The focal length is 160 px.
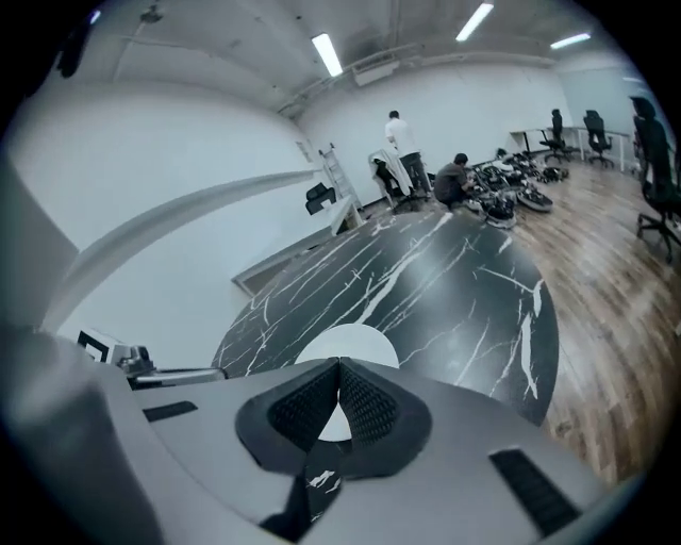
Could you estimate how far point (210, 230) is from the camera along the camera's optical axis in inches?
42.98

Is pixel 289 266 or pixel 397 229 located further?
pixel 289 266

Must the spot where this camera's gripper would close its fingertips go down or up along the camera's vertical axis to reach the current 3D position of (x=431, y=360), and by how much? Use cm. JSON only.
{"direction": "down", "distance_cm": 4.0}

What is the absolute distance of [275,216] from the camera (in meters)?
1.890

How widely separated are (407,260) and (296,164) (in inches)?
123.41

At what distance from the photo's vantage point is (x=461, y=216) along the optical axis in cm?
33.5

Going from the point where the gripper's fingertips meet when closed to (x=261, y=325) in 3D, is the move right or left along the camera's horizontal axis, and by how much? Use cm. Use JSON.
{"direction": "left", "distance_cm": 20.8}

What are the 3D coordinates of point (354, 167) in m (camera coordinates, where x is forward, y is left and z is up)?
(3.605, -0.330, 2.726)

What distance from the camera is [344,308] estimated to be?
0.292 metres

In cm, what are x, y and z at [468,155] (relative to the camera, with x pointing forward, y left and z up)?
(271.0, -305.3, 287.6)

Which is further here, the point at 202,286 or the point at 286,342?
the point at 202,286

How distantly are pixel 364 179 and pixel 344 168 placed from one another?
588 mm

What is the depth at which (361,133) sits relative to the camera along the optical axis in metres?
3.087

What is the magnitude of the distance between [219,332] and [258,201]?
1485mm

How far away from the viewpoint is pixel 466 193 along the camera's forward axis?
165.4 cm

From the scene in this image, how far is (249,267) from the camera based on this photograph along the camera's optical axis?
1098mm

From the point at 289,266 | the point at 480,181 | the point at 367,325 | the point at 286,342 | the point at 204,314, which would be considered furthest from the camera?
the point at 480,181

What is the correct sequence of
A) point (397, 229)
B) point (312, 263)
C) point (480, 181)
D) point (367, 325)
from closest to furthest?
point (367, 325) < point (397, 229) < point (312, 263) < point (480, 181)

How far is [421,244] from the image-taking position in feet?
1.075

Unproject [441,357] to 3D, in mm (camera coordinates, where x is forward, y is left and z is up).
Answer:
(147, -107, -89)

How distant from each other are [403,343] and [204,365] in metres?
1.260

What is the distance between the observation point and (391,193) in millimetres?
2547

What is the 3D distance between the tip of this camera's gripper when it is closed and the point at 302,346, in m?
0.180

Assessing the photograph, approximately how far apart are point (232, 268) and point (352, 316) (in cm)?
134.7

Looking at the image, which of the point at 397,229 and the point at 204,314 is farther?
the point at 204,314

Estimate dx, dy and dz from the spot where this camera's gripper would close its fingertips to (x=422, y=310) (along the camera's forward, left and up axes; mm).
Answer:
(99, -119, 5)

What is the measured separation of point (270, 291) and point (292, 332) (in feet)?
0.992
